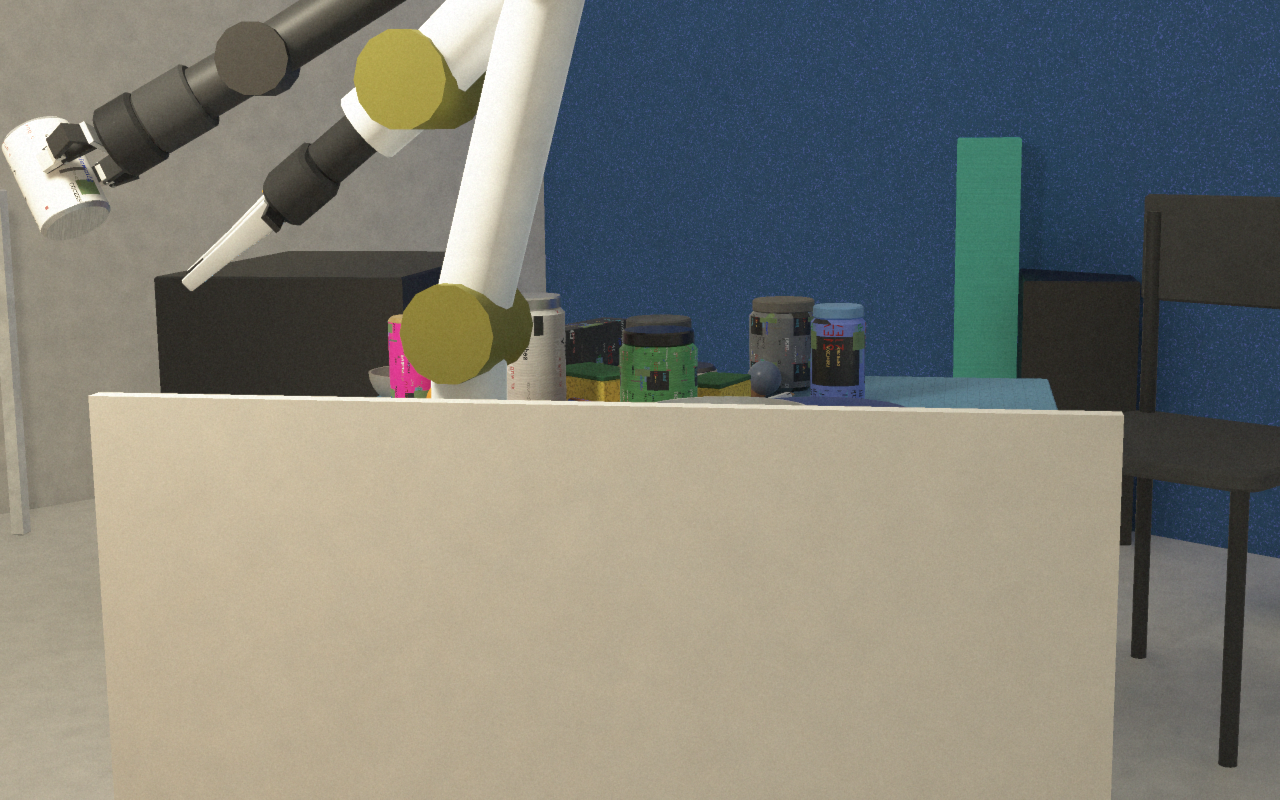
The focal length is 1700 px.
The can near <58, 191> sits 5.7 ft from the camera.
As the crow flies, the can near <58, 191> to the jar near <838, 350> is 2.9 ft.
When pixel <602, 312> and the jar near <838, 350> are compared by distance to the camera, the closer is the jar near <838, 350>.
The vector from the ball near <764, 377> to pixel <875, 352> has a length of 8.4 ft.
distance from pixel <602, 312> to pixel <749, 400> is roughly 12.2 ft
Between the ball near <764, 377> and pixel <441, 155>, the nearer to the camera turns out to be the ball near <764, 377>.
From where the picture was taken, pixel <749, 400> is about 5.7 ft away.
